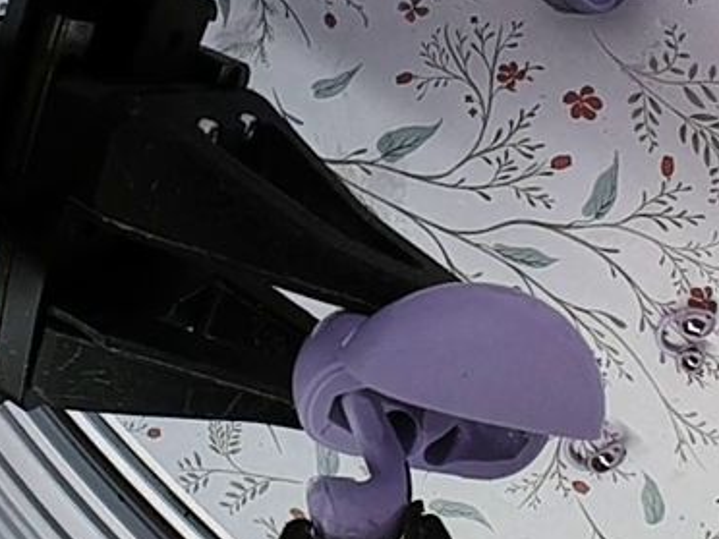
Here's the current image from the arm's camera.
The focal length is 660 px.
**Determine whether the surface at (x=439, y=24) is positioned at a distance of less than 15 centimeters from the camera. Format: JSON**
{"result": false}

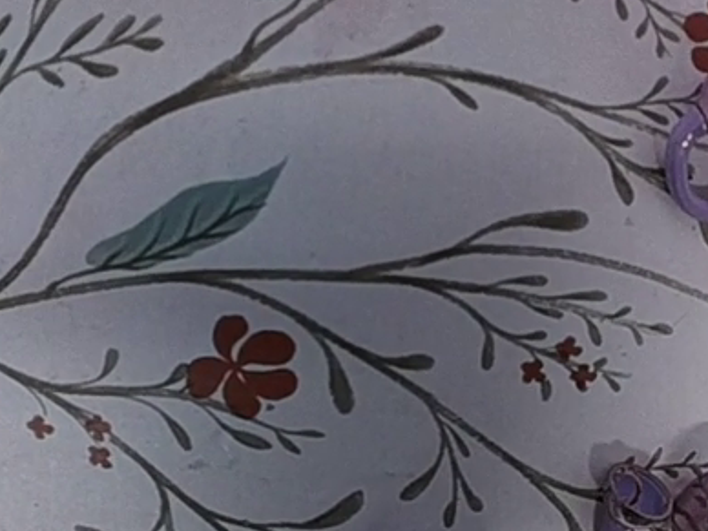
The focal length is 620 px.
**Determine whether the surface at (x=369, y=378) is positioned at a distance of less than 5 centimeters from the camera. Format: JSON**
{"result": false}

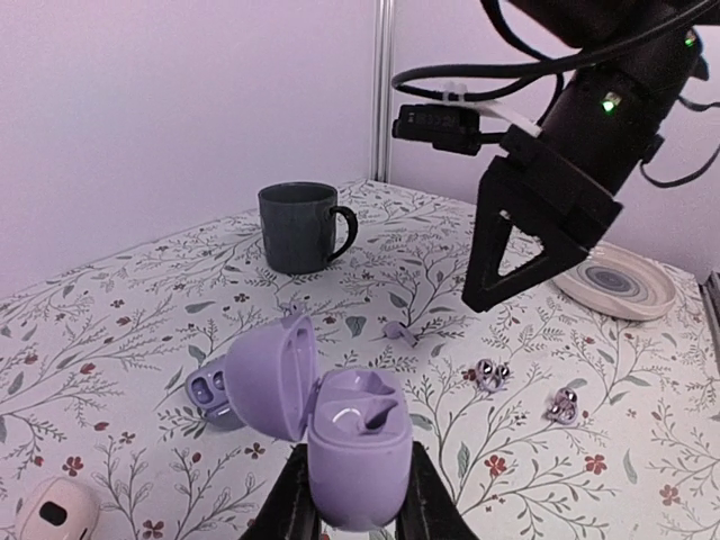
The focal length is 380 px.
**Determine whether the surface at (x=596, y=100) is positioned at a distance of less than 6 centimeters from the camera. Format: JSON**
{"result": false}

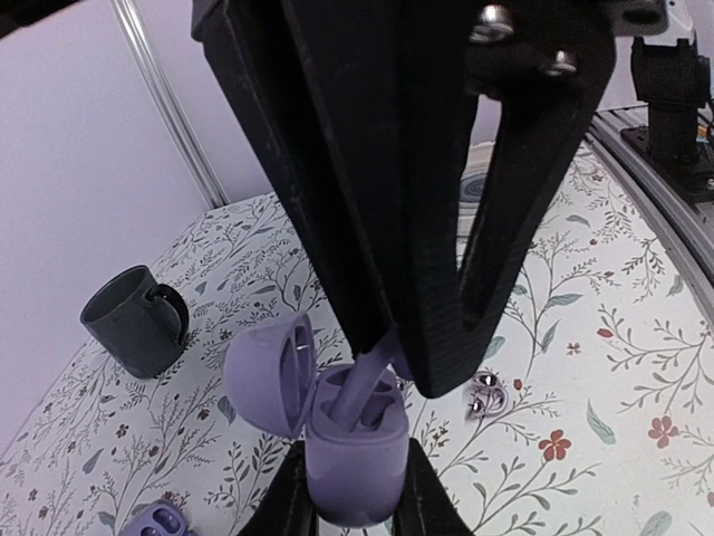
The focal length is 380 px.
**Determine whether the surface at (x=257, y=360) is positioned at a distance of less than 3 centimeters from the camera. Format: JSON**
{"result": false}

